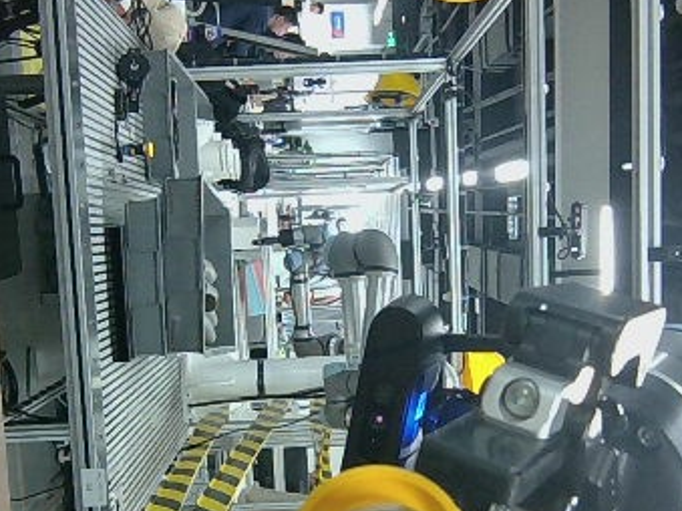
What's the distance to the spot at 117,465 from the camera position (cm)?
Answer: 202 cm
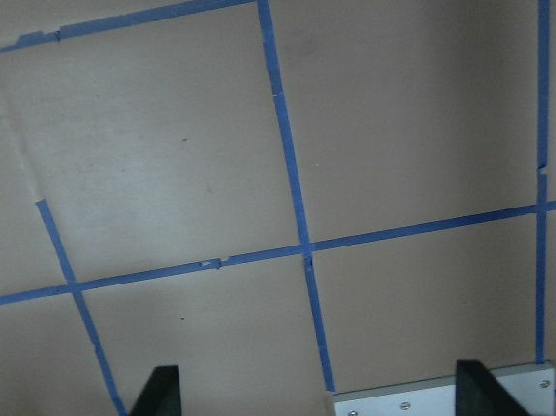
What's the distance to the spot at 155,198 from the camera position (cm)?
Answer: 44 cm
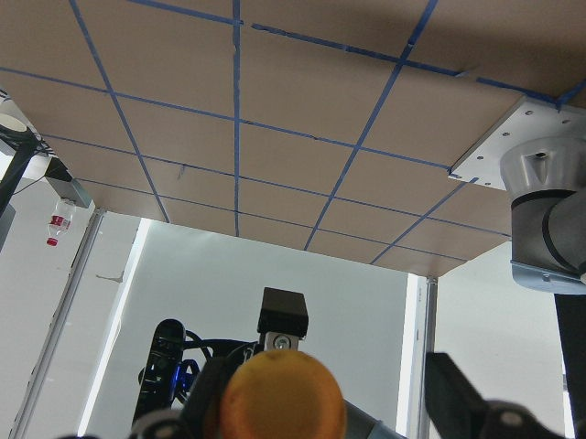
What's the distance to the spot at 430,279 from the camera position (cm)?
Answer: 155 cm
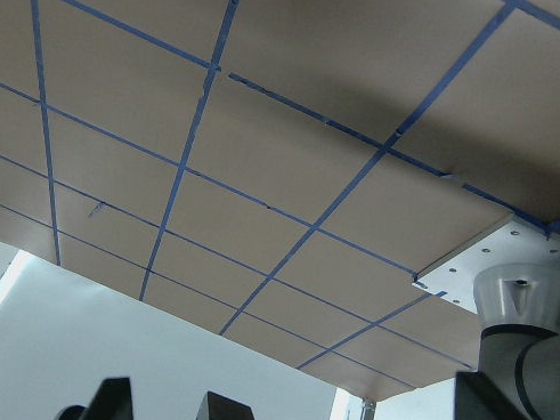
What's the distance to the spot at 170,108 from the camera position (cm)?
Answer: 74 cm
